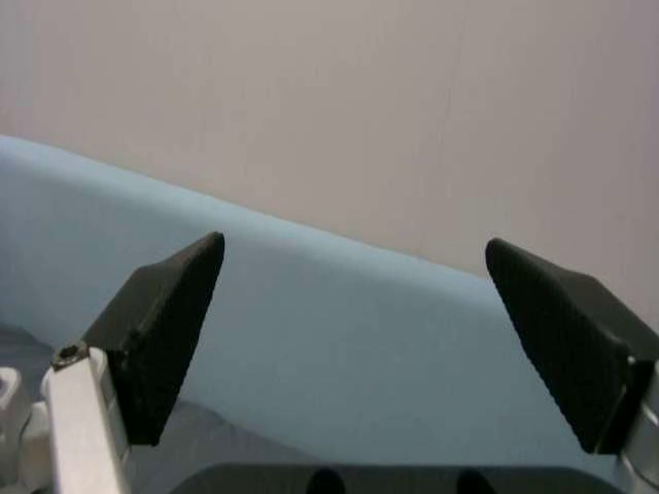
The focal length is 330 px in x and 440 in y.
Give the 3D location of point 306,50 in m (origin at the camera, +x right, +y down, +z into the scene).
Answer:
(-0.030, -0.220, 0.495)

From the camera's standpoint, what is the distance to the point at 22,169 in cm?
52.2

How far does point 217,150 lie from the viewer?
558mm

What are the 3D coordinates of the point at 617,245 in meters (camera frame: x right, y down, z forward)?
(0.510, -0.004, 0.579)

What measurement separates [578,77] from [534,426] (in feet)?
1.209

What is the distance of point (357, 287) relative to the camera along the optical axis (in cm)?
47.7

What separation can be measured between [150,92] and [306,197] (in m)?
0.304

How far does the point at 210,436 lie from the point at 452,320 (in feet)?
1.335

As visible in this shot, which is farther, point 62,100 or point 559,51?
point 62,100

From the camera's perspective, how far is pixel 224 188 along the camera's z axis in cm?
54.4

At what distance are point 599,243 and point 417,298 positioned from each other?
0.370 meters

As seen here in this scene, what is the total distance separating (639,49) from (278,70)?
505 mm

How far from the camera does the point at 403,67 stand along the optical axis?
1.555ft

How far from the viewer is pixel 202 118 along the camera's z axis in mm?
561

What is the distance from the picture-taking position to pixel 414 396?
1.593 feet

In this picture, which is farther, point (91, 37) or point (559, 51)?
point (91, 37)

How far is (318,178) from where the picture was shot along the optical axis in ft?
1.805

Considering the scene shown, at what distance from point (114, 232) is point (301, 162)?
0.289 meters

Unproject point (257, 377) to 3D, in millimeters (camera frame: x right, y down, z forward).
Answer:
(-109, 153, 530)

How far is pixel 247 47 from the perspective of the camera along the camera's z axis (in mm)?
516
